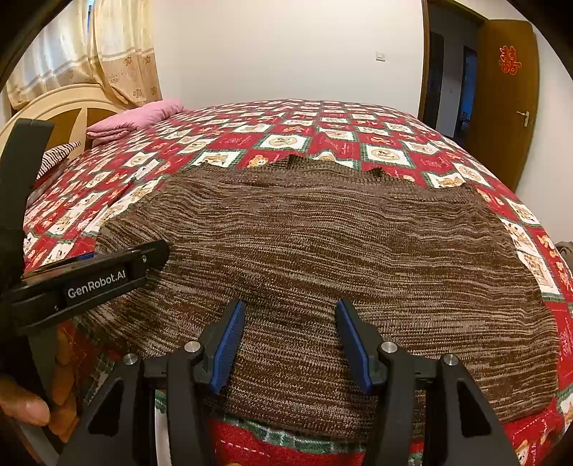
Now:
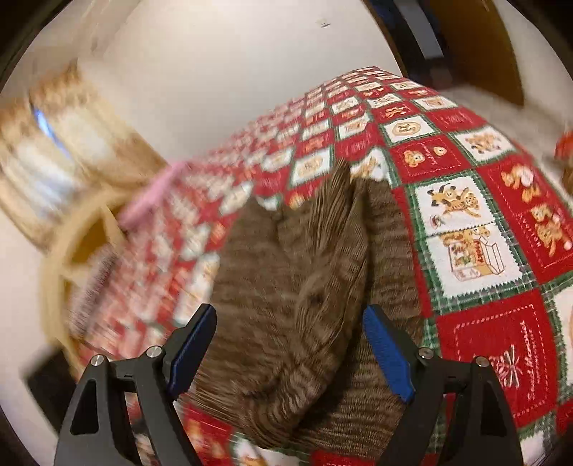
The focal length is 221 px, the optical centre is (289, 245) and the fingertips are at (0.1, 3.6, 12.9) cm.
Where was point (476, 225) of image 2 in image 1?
[536, 256]
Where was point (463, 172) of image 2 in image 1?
[517, 222]
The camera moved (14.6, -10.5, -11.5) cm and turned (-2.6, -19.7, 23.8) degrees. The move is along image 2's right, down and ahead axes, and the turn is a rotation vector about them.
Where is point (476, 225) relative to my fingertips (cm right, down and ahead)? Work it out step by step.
In image 1: (536, 256)
Lens distortion: too large to triangulate
Estimated depth ~ 14.3 cm
Right of the camera ~ 16.7 cm
Down from the camera ~ -1.8 cm
Offset = (right, down, depth) - fingertips = (16.7, -1.8, 14.3) - (0.1, 3.6, 12.9) = (16.6, -5.4, 1.4) cm
Is that point where the fingertips would close? no
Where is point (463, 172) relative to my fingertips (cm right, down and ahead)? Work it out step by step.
In image 1: (517, 222)
Lens distortion: too large to triangulate
Estimated depth ~ 18.0 cm
Right of the camera ~ 19.7 cm
Down from the camera ~ -8.3 cm
Offset = (right, down, depth) - fingertips = (19.7, -8.3, 18.0) - (0.1, 3.6, 12.9) = (19.6, -11.9, 5.1) cm
Is that point where the fingertips would close? no
